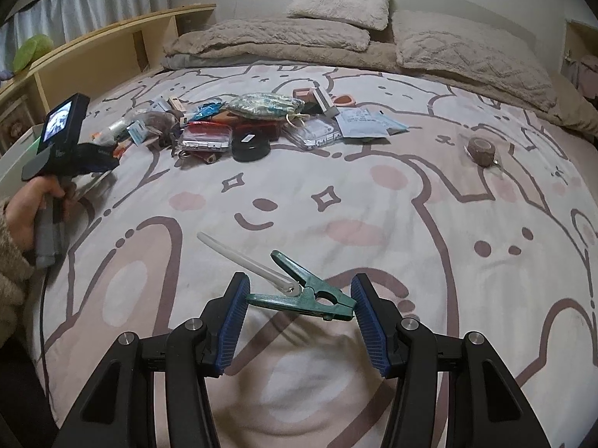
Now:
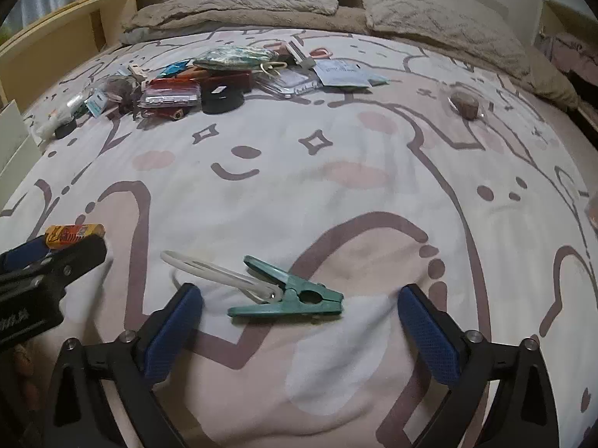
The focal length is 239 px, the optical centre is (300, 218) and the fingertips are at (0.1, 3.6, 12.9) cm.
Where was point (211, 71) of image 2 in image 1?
[241, 119]
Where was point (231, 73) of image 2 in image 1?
[260, 122]
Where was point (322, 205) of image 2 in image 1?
[320, 259]
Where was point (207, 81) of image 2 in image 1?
[238, 127]
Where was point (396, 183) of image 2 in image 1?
[391, 241]
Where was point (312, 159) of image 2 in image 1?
[319, 216]
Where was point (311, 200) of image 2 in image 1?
[312, 254]
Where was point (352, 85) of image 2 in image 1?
[370, 136]
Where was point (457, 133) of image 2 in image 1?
[468, 184]
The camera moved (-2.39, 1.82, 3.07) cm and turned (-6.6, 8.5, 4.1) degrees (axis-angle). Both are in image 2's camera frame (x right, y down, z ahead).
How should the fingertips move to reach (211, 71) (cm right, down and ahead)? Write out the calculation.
Match in image 1: (241, 119)
Lens distortion: too large to triangulate
Depth by eye ≈ 24.0 cm
Right of the camera ≈ -11.1 cm
Down from the camera ≈ -18.1 cm
Offset = (right, down, depth) - fingertips = (-11.1, -18.1, 24.0) - (0.1, 3.6, 12.9) = (-11.2, -21.7, 11.1) cm
Would closing now pinch that exact spot? no
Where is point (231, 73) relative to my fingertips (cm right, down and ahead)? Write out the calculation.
Match in image 1: (260, 122)
Lens distortion: too large to triangulate
Depth by eye ≈ 24.1 cm
Right of the camera ≈ -8.3 cm
Down from the camera ≈ -17.5 cm
Offset = (right, down, depth) - fingertips = (-8.3, -17.5, 24.1) - (0.1, 3.6, 12.9) = (-8.4, -21.1, 11.2) cm
Would closing now pinch that exact spot? no
